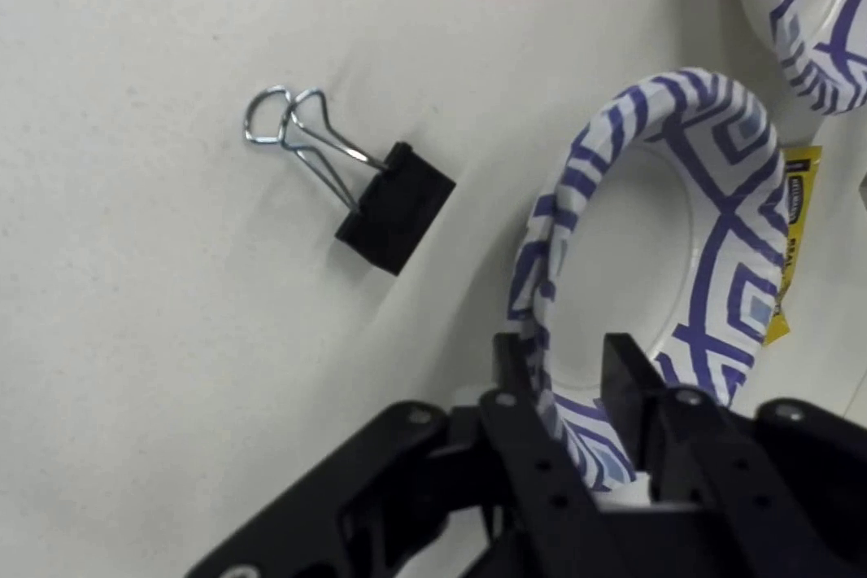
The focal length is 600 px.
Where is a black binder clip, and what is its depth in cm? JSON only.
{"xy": [381, 230], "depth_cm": 16.8}
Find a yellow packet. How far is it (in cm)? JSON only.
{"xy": [801, 155], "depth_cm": 30.1}
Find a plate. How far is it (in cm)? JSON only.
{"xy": [681, 131], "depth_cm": 21.7}
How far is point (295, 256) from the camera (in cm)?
16.7
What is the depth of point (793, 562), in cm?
7.4
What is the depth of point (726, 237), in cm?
25.6
